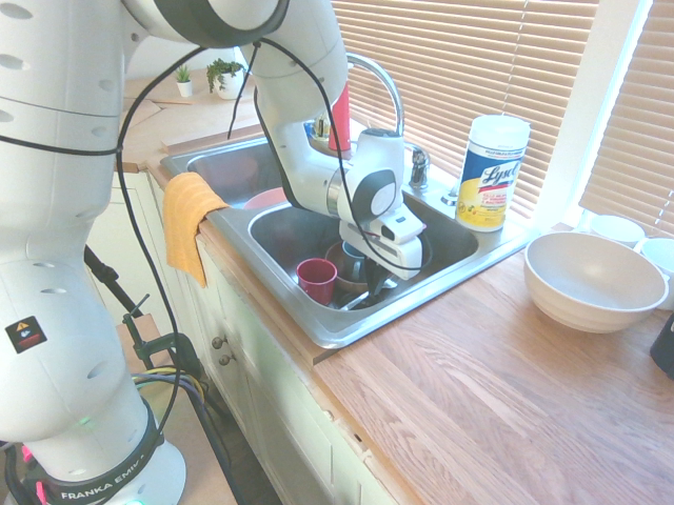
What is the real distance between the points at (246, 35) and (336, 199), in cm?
34.2
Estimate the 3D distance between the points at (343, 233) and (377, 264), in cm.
10.2
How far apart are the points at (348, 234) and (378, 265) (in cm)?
9.3
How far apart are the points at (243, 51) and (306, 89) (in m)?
0.075
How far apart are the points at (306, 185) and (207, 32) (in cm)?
37.6
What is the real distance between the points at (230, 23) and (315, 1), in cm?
14.2
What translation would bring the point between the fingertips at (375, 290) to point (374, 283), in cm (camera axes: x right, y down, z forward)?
-0.5, -1.8, -2.6
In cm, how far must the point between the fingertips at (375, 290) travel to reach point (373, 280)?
3.7
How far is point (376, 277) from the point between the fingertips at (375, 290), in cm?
5.2
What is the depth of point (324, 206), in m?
0.658
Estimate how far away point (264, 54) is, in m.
0.415
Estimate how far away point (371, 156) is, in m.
0.648
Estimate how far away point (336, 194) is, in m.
0.633
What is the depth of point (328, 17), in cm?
41.8
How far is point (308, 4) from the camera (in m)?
0.393
